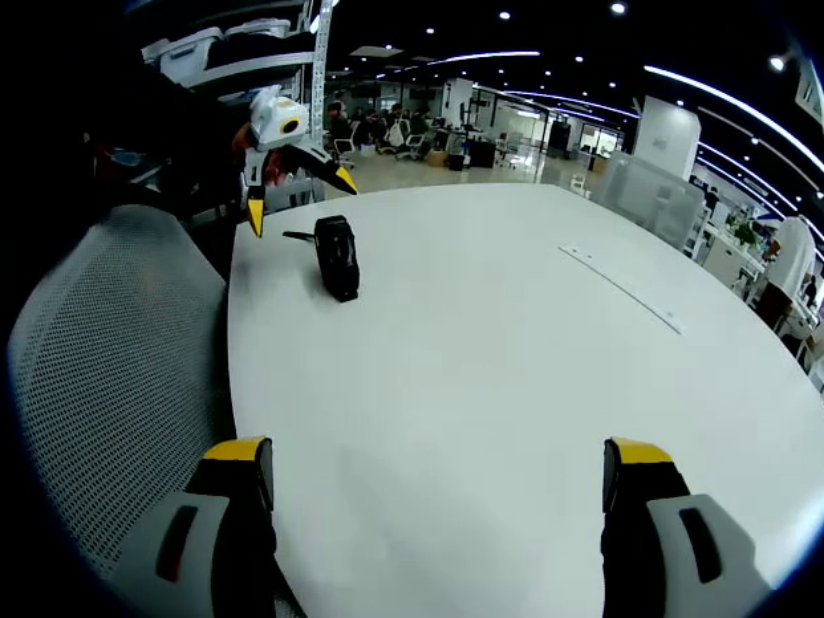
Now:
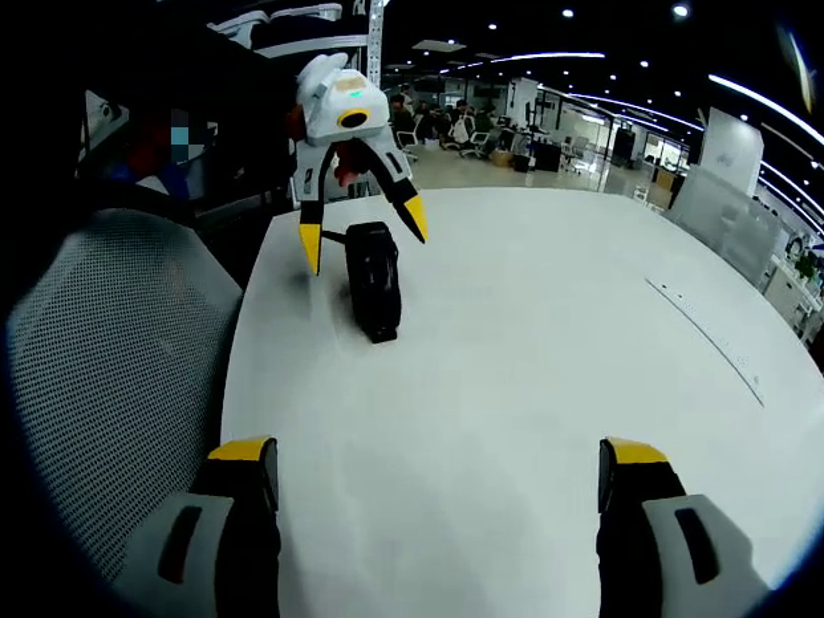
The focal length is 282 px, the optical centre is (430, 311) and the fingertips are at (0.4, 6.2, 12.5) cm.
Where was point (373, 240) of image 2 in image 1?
[336, 228]
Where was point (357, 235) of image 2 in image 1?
[323, 225]
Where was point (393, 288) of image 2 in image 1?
[353, 265]
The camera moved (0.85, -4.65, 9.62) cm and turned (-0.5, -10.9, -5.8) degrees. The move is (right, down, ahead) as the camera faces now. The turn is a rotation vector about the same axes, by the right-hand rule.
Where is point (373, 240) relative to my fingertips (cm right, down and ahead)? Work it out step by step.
In image 1: (336, 228)
Lens distortion: too large to triangulate
Depth ~ 24.1 cm
Right of the camera ~ -5.1 cm
Down from the camera ~ -6.3 cm
From the fingertips = (right, down, depth) - fingertips = (-5.1, -6.3, 24.1) - (0.4, 6.2, 12.5) = (-5.5, -12.5, 11.6) cm
Between the fingers? no
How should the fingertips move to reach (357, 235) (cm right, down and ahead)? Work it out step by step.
In image 1: (323, 225)
Lens distortion: too large to triangulate
Depth ~ 24.4 cm
Right of the camera ~ -6.7 cm
Down from the camera ~ -6.9 cm
From the fingertips = (right, down, depth) - fingertips = (-6.7, -6.9, 24.4) - (0.4, 6.2, 12.5) = (-7.1, -13.1, 11.9) cm
Between the fingers? no
